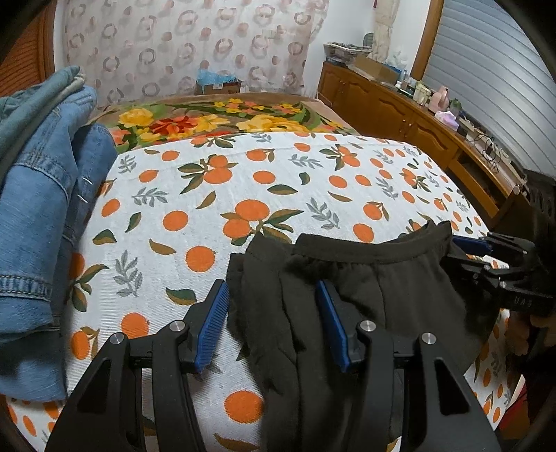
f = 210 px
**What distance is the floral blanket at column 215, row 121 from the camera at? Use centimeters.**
Roughly 81.5 centimeters from the viewpoint.

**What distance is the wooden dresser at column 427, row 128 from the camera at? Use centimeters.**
Roughly 93.3 centimeters from the viewpoint.

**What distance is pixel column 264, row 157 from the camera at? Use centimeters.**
Roughly 21.7 centimeters from the viewpoint.

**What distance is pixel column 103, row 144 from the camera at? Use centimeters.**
Roughly 15.9 centimeters from the viewpoint.

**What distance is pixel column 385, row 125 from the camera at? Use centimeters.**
Roughly 123.2 centimeters from the viewpoint.

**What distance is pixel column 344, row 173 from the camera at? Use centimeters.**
Roughly 22.2 centimeters from the viewpoint.

